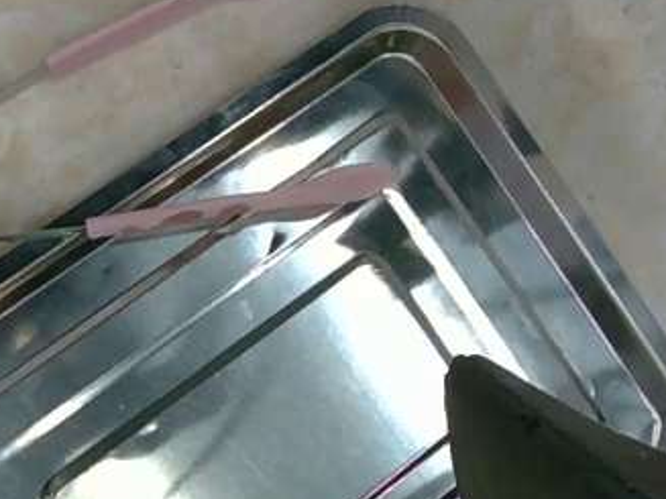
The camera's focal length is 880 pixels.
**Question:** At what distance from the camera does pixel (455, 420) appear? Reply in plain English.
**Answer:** Roughly 15.1 cm.

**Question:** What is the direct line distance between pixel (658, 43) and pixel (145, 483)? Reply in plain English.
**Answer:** ~31.3 cm

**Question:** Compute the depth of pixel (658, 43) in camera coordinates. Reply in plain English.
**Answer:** Pixel (658, 43) sits about 44.6 cm away.

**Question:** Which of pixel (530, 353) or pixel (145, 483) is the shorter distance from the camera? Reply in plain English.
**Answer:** Pixel (145, 483) is closer.

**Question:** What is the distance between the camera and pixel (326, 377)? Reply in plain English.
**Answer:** 37.8 cm.

